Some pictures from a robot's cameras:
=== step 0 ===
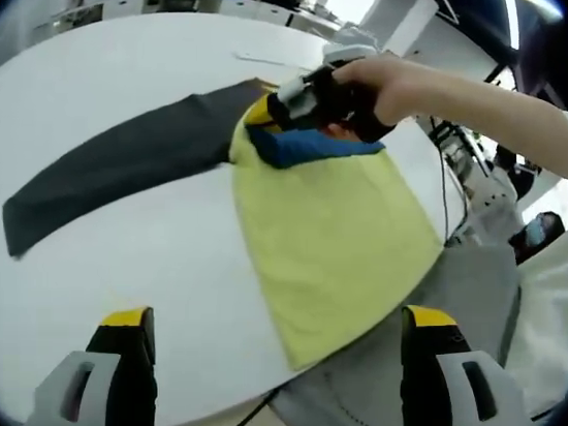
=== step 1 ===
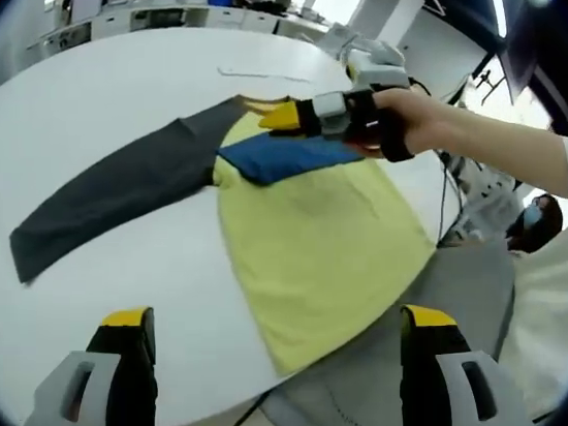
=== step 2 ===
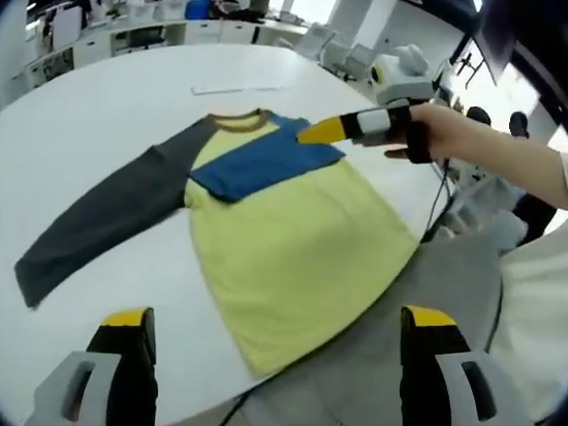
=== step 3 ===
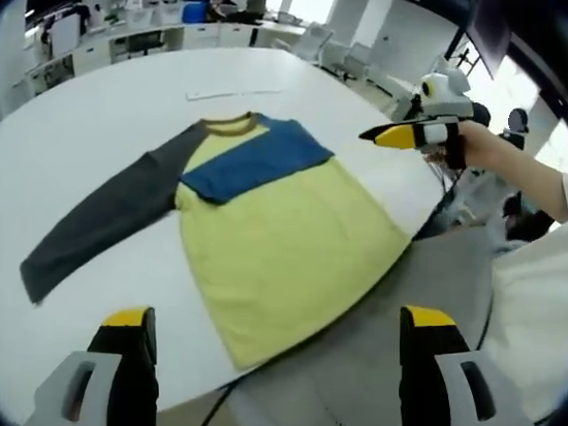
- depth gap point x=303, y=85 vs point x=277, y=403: 0.540 meters
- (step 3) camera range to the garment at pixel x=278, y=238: 0.314 meters
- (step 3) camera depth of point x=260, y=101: 0.552 meters
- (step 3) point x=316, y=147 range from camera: 0.461 meters
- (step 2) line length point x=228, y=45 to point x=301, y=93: 0.594 meters
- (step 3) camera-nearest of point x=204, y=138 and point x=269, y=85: point x=204, y=138
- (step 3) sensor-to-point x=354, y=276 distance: 0.310 meters
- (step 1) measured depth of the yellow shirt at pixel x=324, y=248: 0.273 meters
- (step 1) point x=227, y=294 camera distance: 0.204 meters
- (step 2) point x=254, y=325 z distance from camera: 0.219 meters
